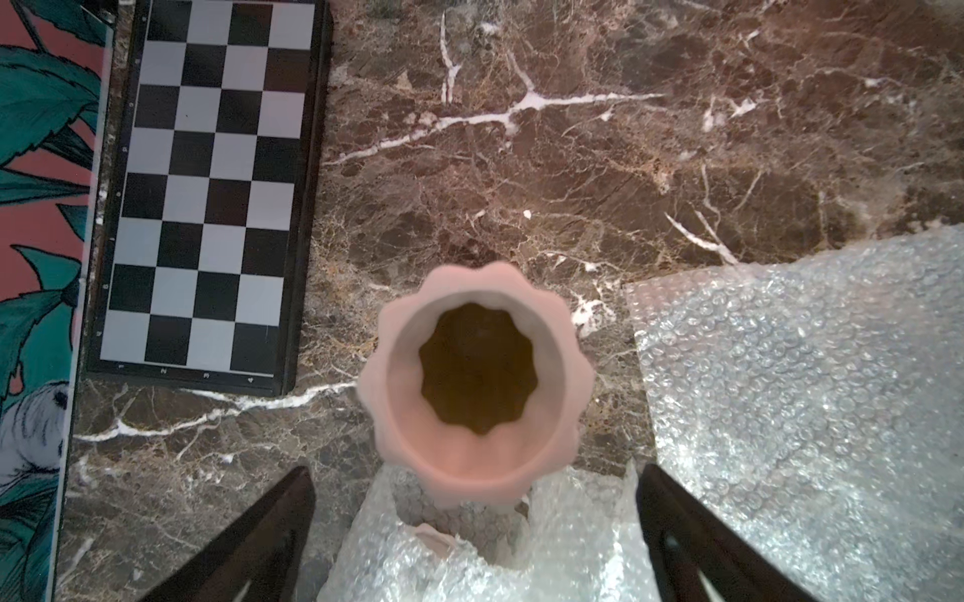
How far must I translate sideways so my jaws align with the bubble wrap near (x=801, y=362), in cm? Just the number. Use signs: + is right. 23.8
if the hand moves 30 cm straight ahead, does it still fall short of the bubble wrap near (x=801, y=362) No.
